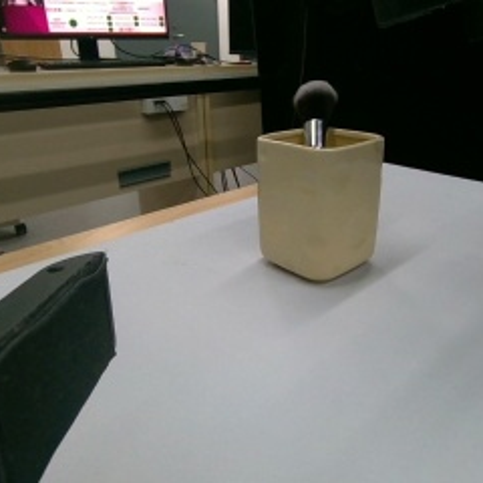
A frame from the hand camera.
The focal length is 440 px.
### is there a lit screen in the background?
yes, there is

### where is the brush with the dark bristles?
it's inside the beige square holder on the table.

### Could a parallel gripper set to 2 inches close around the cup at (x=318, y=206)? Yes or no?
no

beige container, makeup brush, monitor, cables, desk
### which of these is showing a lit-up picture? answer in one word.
monitor

